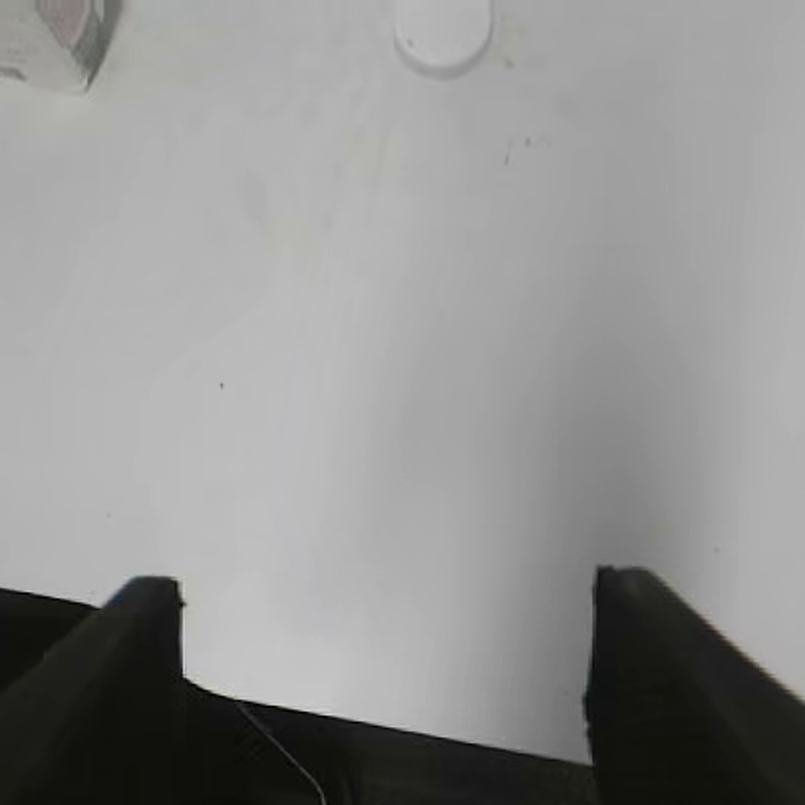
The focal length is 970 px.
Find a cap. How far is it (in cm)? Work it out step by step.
Location: (444, 32)
Edges: (394, 39), (489, 39)
Apparent span = 489 - 394 = 95 px
Real span: about 3.8 cm
Distance = focal length * real span / apparent span = 970 * 3.8 / 95 = 38.8 cm
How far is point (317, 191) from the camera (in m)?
0.388
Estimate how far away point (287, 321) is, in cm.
38.2
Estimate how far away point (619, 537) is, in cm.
37.1
